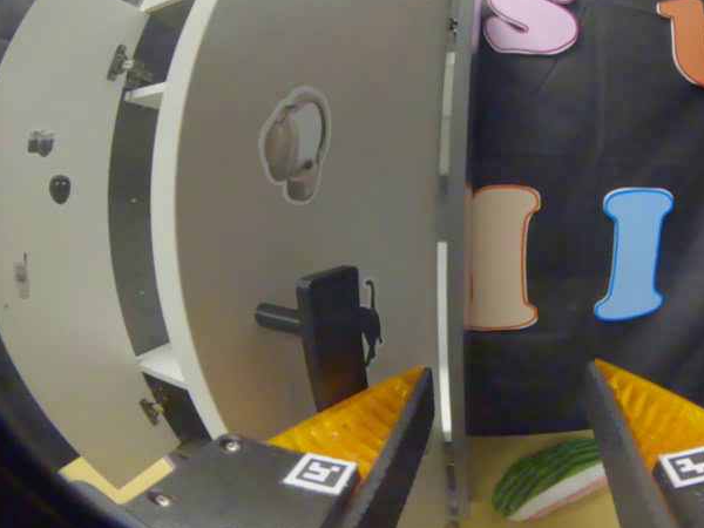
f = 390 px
Which lies at a shorter distance from the camera: point (663, 292) or point (507, 493)?

Pretty sure it's point (507, 493).

How much distance separates the camera from point (661, 38)?

It's roughly 435 millimeters from the lens.

How far away from the viewer does point (545, 74) sit?

The camera is 542 millimeters from point (545, 74).

